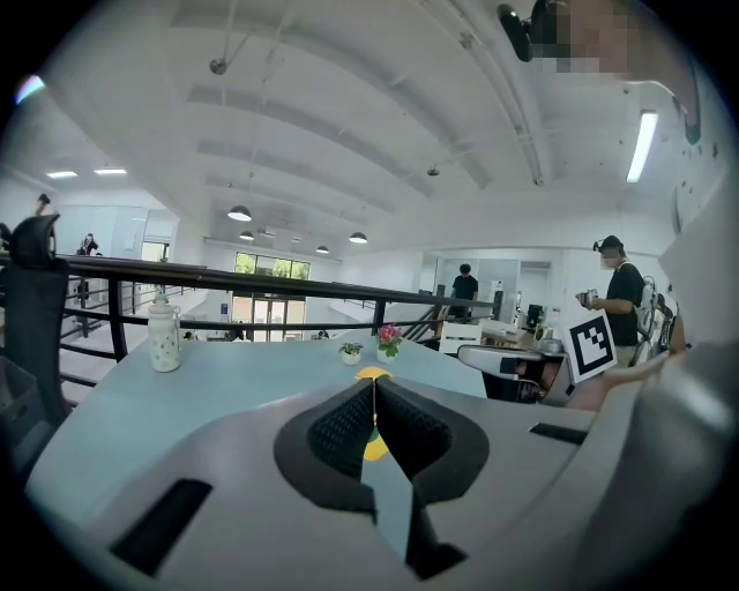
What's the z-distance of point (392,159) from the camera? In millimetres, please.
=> 3200 mm.
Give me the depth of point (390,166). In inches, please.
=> 132.1 in.
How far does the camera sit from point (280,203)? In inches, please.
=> 191.9 in.
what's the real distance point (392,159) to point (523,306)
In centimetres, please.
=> 506.0 cm.
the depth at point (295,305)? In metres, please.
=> 6.949 m.
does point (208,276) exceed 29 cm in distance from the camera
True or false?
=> True.
